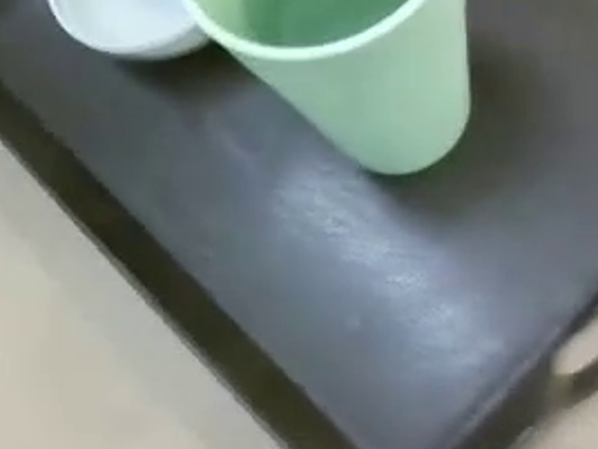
**Question:** What distance is the point at (x=498, y=10) from the camera at in centimeters?
**Answer:** 37.1

**Question:** How much farther into the scene does the point at (x=88, y=86) lie than the point at (x=458, y=193) in centimeters?
**Answer:** 6.7

**Question:** Could you work out the distance between the point at (x=199, y=251) and the point at (x=458, y=193) in centimeters?
**Answer:** 12.6

